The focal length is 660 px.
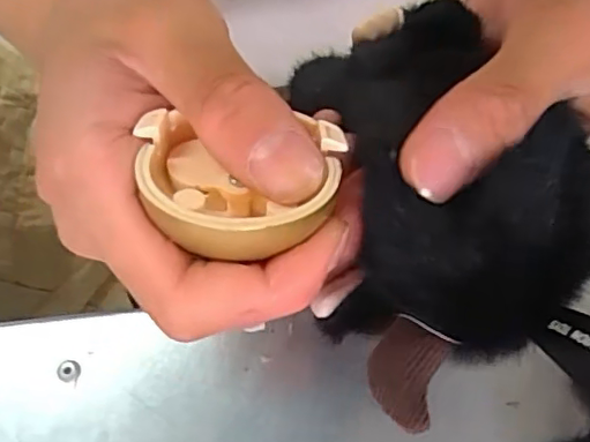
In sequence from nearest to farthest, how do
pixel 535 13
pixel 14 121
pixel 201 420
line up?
pixel 535 13 → pixel 201 420 → pixel 14 121

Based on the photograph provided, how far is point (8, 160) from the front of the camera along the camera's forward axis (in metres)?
0.747

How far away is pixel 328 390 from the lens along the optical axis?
0.929ft

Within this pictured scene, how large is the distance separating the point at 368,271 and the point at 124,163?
6.7 centimetres

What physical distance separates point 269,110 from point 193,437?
0.170 metres

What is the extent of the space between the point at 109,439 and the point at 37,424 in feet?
0.102

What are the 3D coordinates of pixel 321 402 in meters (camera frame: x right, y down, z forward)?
(0.012, 0.077, 0.282)

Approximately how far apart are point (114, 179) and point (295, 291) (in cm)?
5.0

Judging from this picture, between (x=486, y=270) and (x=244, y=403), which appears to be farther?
(x=244, y=403)

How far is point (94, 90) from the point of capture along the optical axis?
6.63 inches

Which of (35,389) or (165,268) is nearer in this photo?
(165,268)

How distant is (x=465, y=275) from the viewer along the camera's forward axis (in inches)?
5.99

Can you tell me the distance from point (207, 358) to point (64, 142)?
14.9cm

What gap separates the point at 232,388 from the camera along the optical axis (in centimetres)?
28.3

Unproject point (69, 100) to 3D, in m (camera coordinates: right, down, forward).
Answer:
(-0.055, -0.030, 0.167)

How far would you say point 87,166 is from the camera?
160 mm

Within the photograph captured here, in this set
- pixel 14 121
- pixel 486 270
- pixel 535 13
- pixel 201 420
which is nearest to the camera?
pixel 486 270

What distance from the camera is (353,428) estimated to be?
0.279m

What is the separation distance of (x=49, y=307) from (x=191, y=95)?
0.758 m

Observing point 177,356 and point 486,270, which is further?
point 177,356

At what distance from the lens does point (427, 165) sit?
0.522ft

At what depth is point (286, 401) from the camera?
28.1 centimetres

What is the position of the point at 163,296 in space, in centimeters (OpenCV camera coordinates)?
(-3.1, 1.8, 15.7)
